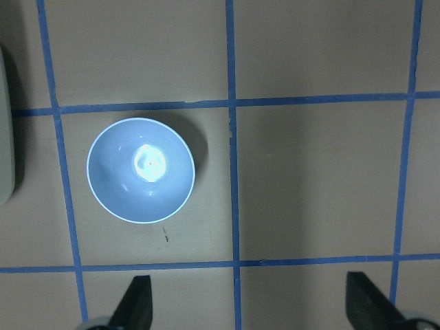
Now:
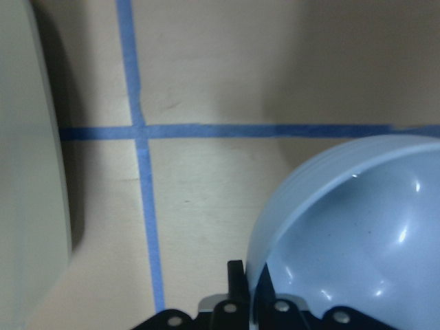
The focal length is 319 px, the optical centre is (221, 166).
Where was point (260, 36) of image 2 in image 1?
[111, 60]
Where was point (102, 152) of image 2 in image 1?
[35, 123]
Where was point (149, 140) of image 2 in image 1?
[61, 115]
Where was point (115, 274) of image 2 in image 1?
[43, 204]
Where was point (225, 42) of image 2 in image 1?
[95, 63]
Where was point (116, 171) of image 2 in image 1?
[43, 134]
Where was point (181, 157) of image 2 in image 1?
[78, 124]
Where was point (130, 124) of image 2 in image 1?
[50, 106]
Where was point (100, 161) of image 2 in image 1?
[34, 128]
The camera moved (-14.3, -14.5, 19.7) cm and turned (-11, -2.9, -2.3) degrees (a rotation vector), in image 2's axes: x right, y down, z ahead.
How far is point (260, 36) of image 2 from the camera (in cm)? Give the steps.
Match in image 1: (111, 60)
Lens distortion: small
Without the rotation = (111, 60) rotated by (11, 2.9, 2.3) degrees = (126, -16)
Shift in x = 126 - 260 = -134 px
Pixels from centre = 126 - 221 = -95 px
Depth = (focal length × move right - pixels from centre × move ahead) / shift = (319 × (-14.3) - (-95) × 19.7) / (-134) = (-4561.7 - (-1871.5)) / (-134) = -2690.2 / (-134) = 20.1 cm
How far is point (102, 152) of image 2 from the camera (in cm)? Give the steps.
Match in image 1: (35, 123)
Lens distortion: small
Without the rotation = (35, 123) rotated by (11, 2.9, 2.3) degrees = (51, 53)
Shift in y = 53 - 152 = -99 px
Pixels from centre = 53 - 166 = -113 px
Depth = (focal length × move down - pixels from centre × move ahead) / shift = (319 × (-14.5) - (-113) × 19.7) / (-99) = (-4625.5 - (-2226.1)) / (-99) = -2399.4 / (-99) = 24.2 cm
